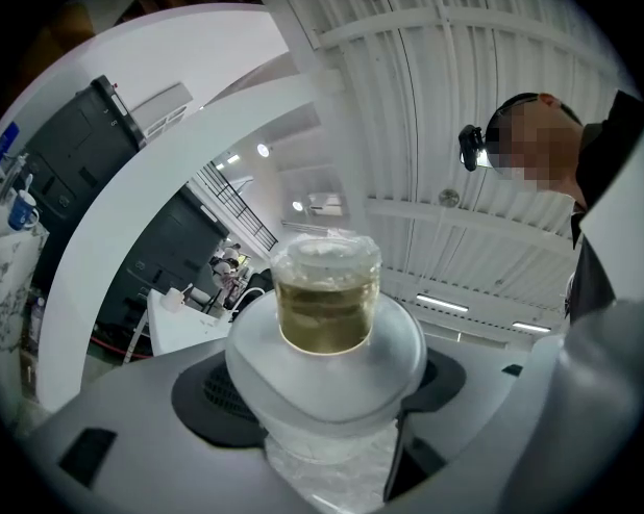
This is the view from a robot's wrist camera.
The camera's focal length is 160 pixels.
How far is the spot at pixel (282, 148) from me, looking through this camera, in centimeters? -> 484.3 cm.
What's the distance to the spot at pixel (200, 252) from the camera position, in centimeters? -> 79.0 cm.
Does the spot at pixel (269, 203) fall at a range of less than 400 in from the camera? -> Yes.
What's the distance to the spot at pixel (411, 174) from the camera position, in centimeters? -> 142.7 cm.
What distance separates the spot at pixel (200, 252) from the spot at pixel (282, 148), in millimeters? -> 5634 mm.
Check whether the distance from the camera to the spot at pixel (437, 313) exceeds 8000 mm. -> No.
